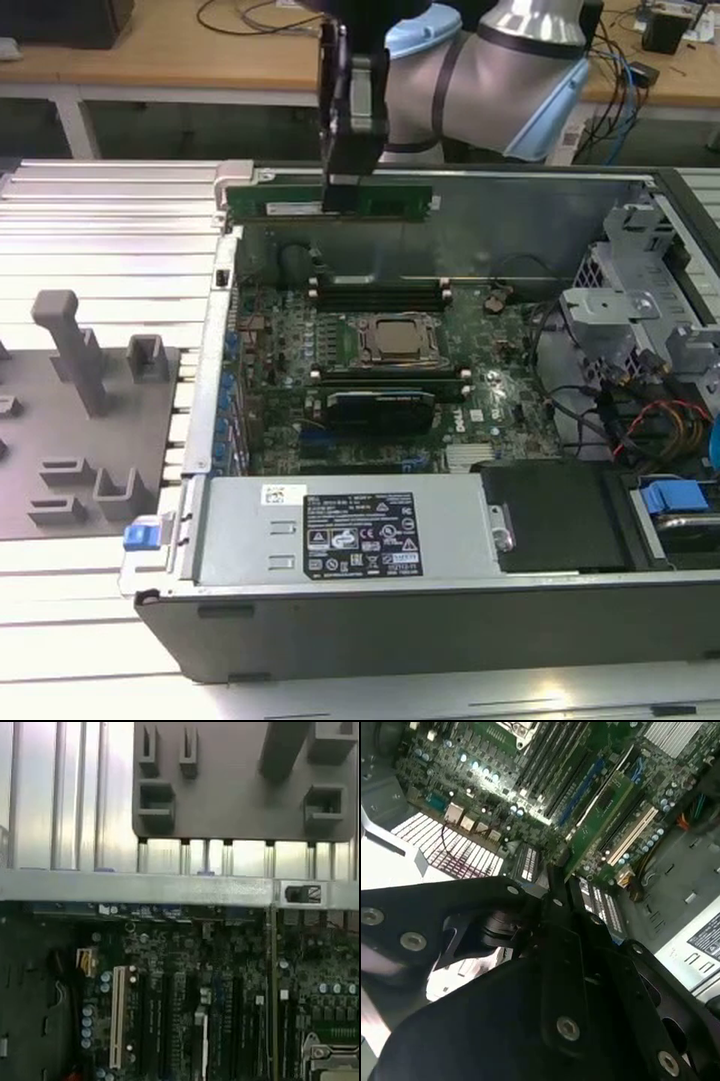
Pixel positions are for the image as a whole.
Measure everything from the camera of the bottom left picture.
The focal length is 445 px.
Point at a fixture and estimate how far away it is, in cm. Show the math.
Pixel: (224, 776)
Opposite edges: (134, 744), (356, 747)
Size in pixels = sqrt((356 - 134)^2 + (747 - 744)^2) = 222 px
Real size ≈ 19.5 cm
Depth = focal length * real size / size in pixels = 445 * 19.5 / 222 = 39.1 cm
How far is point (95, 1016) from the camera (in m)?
0.39
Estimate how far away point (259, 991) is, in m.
0.39
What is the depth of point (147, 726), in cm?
40.7
